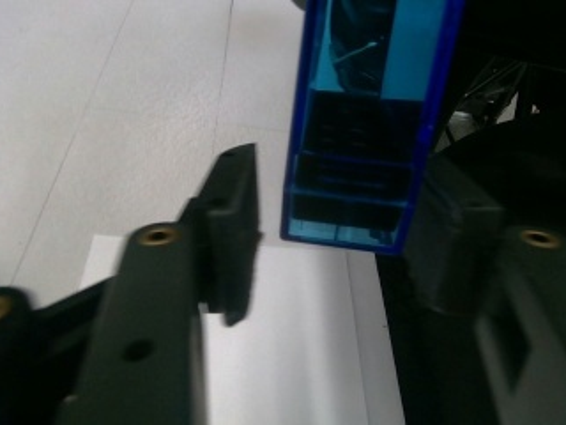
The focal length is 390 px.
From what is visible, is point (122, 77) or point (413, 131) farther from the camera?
point (122, 77)

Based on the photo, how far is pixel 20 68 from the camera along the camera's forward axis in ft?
0.959

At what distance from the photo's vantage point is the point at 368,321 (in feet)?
0.721

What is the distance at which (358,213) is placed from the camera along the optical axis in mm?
106

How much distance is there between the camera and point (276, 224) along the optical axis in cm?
24.8

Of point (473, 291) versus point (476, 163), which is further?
point (476, 163)

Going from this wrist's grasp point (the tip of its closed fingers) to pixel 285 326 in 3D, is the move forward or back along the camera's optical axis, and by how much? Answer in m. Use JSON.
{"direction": "forward", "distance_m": 0.102}

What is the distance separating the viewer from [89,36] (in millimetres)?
329

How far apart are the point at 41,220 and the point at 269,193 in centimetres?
13.4

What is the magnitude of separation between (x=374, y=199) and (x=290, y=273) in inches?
5.32

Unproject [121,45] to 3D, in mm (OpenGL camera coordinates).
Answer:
(-135, 140, -328)

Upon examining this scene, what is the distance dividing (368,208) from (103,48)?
0.307 meters

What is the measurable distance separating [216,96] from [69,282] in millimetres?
177

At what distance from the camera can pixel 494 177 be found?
0.323 metres

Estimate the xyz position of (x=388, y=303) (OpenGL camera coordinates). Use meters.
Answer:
(0.066, -0.057, -0.235)

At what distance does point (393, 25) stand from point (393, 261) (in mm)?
192

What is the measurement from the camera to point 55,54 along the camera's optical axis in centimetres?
30.8

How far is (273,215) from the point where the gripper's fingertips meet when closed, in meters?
0.146

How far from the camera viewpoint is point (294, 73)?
0.347 meters

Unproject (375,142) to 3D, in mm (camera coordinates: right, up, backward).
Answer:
(24, 18, -98)

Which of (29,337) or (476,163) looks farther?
(476,163)

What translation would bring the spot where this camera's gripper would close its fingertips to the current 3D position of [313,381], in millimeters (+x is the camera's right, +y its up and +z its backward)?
(6, -91, -88)

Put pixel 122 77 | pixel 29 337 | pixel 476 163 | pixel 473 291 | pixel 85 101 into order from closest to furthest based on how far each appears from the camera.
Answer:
pixel 29 337 < pixel 473 291 < pixel 85 101 < pixel 122 77 < pixel 476 163

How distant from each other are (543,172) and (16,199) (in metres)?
0.359

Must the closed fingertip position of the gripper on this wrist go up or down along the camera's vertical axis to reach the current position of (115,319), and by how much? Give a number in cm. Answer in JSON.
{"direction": "down", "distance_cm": 2.0}

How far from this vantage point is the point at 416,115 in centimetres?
9.4

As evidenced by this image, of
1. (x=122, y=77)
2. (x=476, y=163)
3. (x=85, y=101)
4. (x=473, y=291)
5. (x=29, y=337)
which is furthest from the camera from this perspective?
(x=476, y=163)
